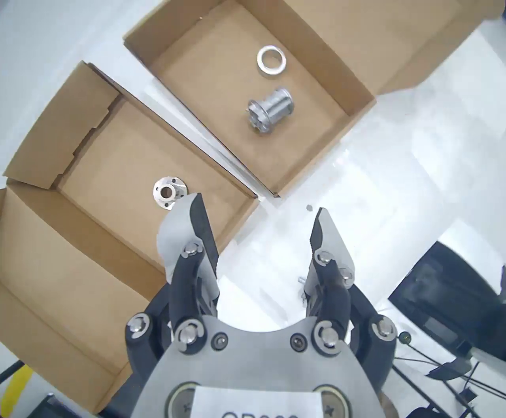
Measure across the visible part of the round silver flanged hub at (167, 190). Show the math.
Actual size ≈ 5.6 cm
Endpoints: (156, 202), (180, 179)
Size in the image = √((180 − 156)² + (202 − 179)²) = 33 px
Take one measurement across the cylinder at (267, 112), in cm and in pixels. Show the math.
Actual size ≈ 7.1 cm
Endpoints: (249, 120), (293, 103)
Size in the image = √((293 − 249)² + (120 − 103)²) = 47 px
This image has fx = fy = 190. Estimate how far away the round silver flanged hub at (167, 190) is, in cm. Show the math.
Depth = focal length × actual size / size in the image = 190 × 5.6 / 33 = 32.2 cm
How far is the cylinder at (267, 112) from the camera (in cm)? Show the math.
Depth = focal length × actual size / size in the image = 190 × 7.1 / 47 = 28.7 cm
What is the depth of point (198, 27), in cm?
30.5
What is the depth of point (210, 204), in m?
0.327
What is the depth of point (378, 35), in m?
0.250
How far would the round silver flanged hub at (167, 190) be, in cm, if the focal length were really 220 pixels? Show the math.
Depth = focal length × actual size / size in the image = 220 × 5.6 / 33 = 37.3 cm
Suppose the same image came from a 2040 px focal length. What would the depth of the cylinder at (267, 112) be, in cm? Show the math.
Depth = focal length × actual size / size in the image = 2040 × 7.1 / 47 = 308.2 cm
